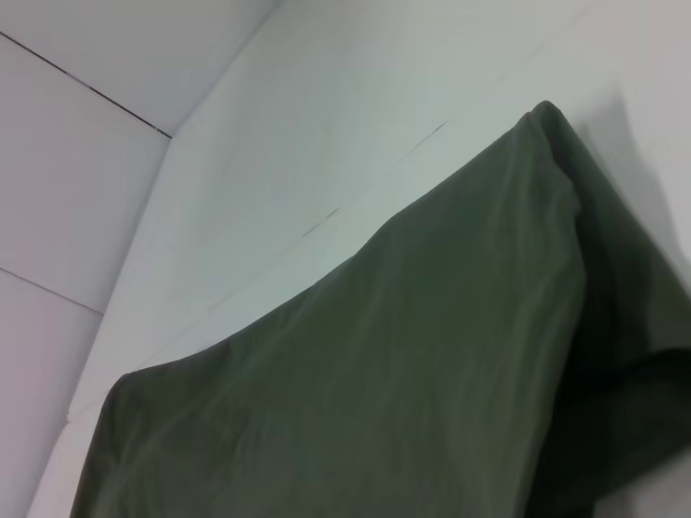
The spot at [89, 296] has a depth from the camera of 103.2 cm.
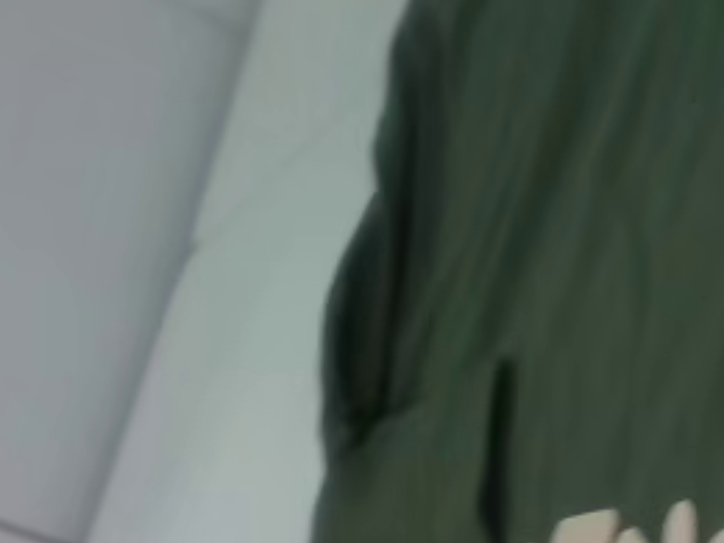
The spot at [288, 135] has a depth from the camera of 95.6 cm.
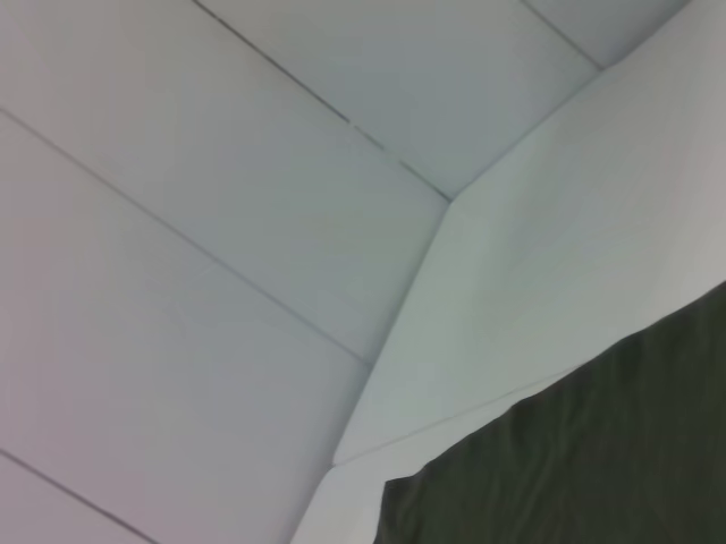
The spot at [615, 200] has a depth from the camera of 69.2 cm.
